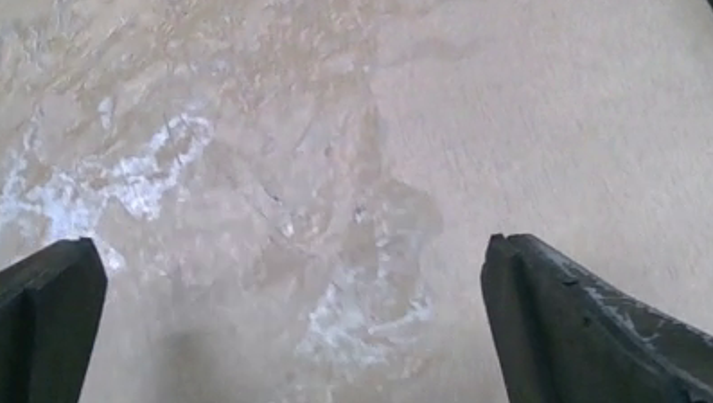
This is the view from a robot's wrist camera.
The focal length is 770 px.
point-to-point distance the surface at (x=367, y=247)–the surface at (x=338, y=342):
0.023 m
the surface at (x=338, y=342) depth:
0.178 m
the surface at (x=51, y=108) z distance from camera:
0.201 m
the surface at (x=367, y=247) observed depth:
0.184 m
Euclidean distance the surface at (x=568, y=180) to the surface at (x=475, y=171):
0.022 m
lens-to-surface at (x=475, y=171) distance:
0.188 m
